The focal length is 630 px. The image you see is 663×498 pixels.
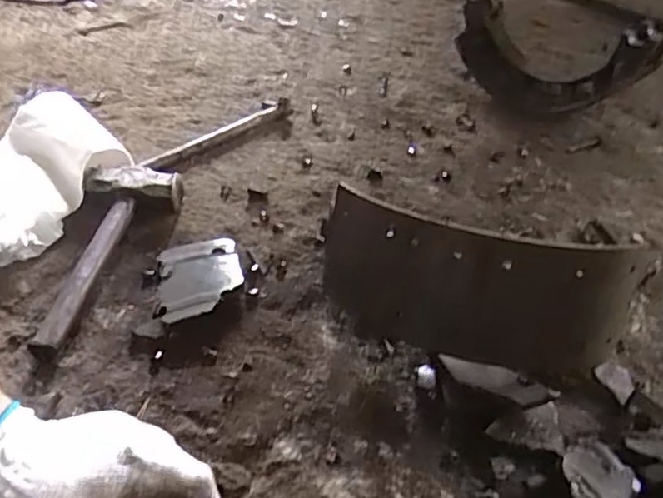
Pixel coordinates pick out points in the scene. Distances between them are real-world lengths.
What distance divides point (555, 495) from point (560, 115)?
730mm

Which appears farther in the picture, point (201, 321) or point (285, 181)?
point (285, 181)

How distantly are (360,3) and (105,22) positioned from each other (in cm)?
58.6

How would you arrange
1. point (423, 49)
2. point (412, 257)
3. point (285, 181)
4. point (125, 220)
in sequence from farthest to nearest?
point (423, 49), point (285, 181), point (125, 220), point (412, 257)

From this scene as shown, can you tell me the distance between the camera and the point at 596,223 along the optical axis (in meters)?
0.840

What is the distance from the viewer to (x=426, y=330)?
640 millimetres

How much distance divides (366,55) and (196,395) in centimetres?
87.7

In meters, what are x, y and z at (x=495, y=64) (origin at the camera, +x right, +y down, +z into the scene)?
(0.297, -0.336, 1.163)

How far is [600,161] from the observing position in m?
1.006

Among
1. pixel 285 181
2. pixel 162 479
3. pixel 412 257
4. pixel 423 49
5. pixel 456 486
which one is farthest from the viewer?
pixel 423 49

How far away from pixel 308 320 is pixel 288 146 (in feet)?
1.220

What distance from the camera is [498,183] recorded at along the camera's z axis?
90.7 cm

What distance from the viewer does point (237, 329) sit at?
677mm

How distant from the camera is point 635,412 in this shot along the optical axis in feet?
2.043

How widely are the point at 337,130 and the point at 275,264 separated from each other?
34.2cm

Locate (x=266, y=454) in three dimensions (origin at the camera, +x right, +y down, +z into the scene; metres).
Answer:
(-0.060, 0.189, 0.571)

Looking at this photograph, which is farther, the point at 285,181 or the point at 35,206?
the point at 285,181

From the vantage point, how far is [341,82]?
1.169 m

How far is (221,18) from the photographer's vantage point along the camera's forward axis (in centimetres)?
140.9

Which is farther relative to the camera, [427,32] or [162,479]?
[427,32]

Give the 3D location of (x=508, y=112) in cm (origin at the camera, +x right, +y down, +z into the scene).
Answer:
(31.6, -24.5, 114.2)

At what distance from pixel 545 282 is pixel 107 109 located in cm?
78.0

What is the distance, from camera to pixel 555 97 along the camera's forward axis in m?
1.105
